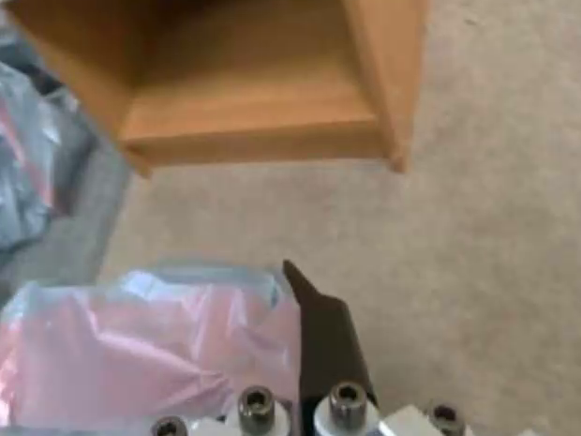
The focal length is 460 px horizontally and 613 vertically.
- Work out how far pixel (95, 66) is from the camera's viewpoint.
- 60.7 centimetres
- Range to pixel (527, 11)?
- 57.6 centimetres
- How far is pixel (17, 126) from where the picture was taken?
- 72.5 centimetres
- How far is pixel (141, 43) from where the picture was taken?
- 69.1 centimetres
